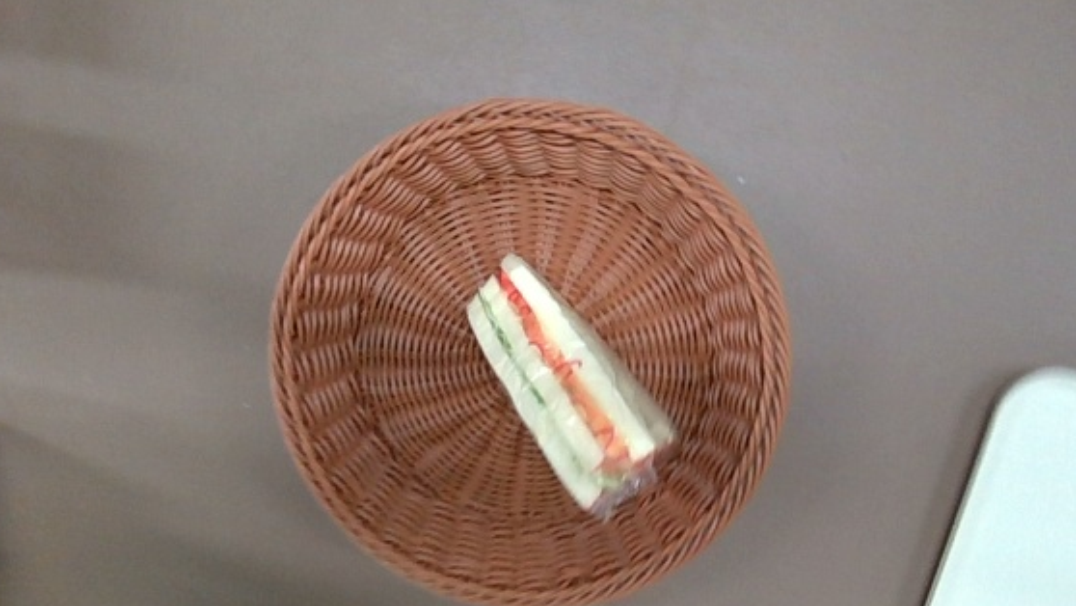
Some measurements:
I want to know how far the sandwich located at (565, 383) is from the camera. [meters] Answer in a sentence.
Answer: From the viewpoint of this photo, the sandwich located at (565, 383) is 0.376m away.
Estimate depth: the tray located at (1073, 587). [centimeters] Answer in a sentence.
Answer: From where the picture was taken, the tray located at (1073, 587) is about 49.9cm away.
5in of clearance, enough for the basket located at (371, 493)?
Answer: No
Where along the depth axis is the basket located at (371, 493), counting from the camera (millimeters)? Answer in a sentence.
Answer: In this image, the depth of the basket located at (371, 493) is roughly 461mm.
